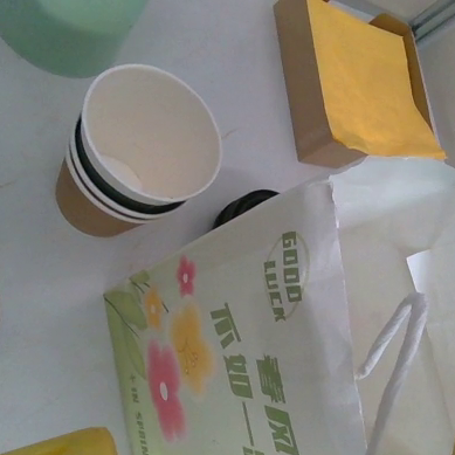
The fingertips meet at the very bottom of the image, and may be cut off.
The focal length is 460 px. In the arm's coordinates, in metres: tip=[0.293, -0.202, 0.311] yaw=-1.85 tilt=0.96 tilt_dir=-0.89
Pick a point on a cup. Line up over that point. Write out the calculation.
Cup: pixel (144, 146)
Going straight down, the gripper lands at: (17, 427)
Offset right in the image ~ 0.048 m
Offset up in the image ~ 0.202 m
Image right, in the arm's axes = (cos(yaw), sin(yaw)) = (cos(-1.85), sin(-1.85)) = (-0.276, -0.961)
Image up, in the arm's axes = (-sin(yaw), cos(yaw)) = (0.961, -0.276)
Move = offset right * image right + offset up * image up = 0.048 * (-0.276, -0.961) + 0.202 * (0.961, -0.276) = (0.181, -0.102) m
Target = tip + move = (0.293, -0.202) + (0.181, -0.102) = (0.474, -0.304) m
Length of the move = sqrt(0.181**2 + (-0.102)**2) = 0.208 m
Lined up before moving (within 0.02 m)? 0.208 >= 0.02, so no
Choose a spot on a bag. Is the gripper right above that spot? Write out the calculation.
Bag: pixel (243, 336)
Going straight down, the gripper lands at: (17, 427)
Offset right in the image ~ 0.052 m
Offset up in the image ~ 0.041 m
Image right, in the arm's axes = (cos(yaw), sin(yaw)) = (cos(-1.85), sin(-1.85)) = (-0.276, -0.961)
Image up, in the arm's axes = (-sin(yaw), cos(yaw)) = (0.961, -0.276)
Move = offset right * image right + offset up * image up = 0.052 * (-0.276, -0.961) + 0.041 * (0.961, -0.276) = (0.025, -0.061) m
Target = tip + move = (0.293, -0.202) + (0.025, -0.061) = (0.318, -0.263) m
Length of the move = sqrt(0.025**2 + (-0.061)**2) = 0.066 m
Lined up (within 0.02 m)? 0.066 >= 0.02, so no
